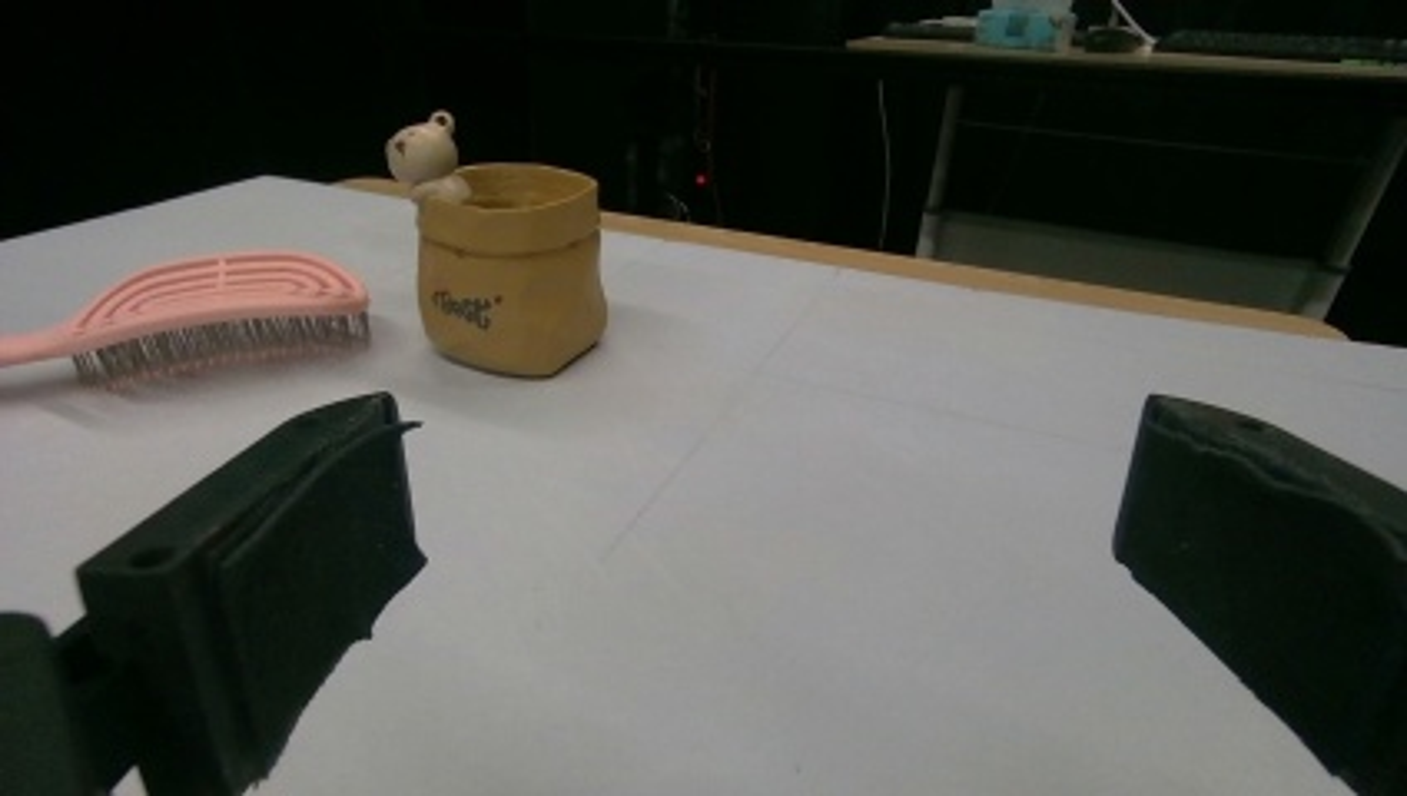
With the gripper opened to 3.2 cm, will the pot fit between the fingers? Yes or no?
no

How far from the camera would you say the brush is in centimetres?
30.1

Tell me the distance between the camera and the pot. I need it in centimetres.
28.9

